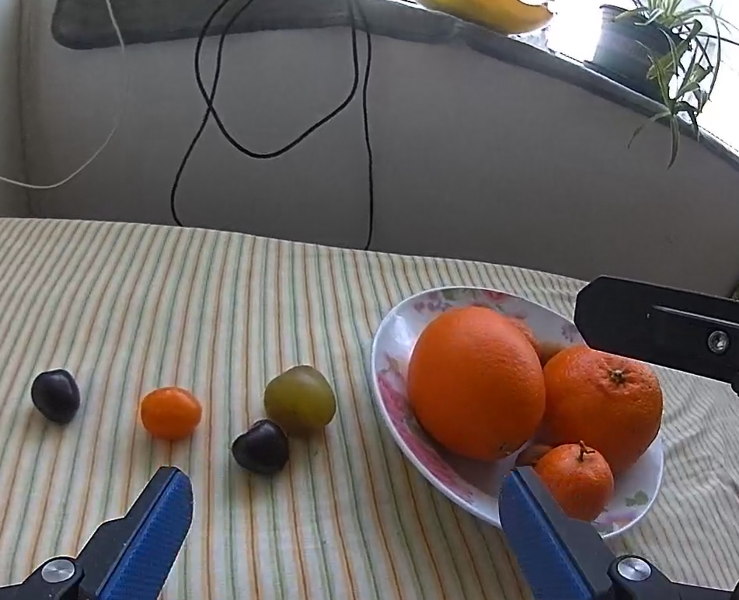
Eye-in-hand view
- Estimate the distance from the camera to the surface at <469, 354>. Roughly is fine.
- About 0.20 m from the camera.
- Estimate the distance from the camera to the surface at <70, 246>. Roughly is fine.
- About 0.29 m from the camera.
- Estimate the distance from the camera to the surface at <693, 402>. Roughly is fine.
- About 0.32 m from the camera.
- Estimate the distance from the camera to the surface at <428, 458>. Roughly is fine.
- About 0.20 m from the camera.
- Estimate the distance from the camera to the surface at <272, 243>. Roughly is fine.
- About 0.35 m from the camera.
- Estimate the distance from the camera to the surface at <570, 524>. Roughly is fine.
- About 0.08 m from the camera.
